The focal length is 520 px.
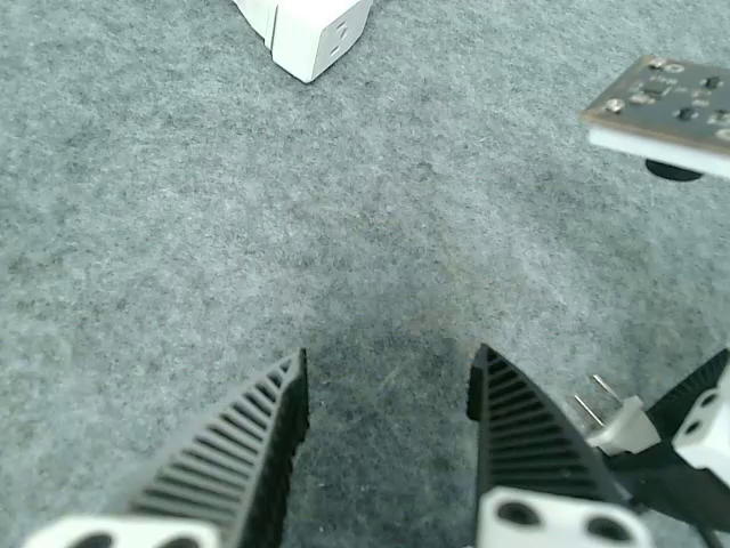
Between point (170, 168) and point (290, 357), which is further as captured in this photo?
point (170, 168)

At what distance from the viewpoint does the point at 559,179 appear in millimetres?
215

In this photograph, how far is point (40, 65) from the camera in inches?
6.56

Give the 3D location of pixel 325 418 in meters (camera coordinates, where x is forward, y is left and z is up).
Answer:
(0.160, 0.009, -0.045)

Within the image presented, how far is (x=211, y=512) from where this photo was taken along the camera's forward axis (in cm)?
7.9

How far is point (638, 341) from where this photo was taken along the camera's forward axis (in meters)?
0.202

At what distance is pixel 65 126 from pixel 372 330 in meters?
0.117

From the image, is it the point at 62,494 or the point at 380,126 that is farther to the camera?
the point at 380,126

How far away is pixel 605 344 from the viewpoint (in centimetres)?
19.8

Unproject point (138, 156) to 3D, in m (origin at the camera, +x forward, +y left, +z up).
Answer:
(0.166, 0.069, 0.037)

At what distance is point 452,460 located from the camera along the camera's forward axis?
169 mm

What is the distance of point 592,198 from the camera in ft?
0.712

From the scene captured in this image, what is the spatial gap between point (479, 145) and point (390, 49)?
0.052 meters

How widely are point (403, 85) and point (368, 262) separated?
0.076 metres

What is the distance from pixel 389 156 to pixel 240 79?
2.36 inches

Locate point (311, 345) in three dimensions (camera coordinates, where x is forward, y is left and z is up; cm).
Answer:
(16.5, 1.3, -2.3)

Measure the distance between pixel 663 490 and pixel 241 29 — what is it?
201mm

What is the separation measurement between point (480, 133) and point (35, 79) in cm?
15.9

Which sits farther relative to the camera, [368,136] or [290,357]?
[368,136]

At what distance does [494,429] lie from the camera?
9.4cm

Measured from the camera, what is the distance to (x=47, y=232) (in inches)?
6.03
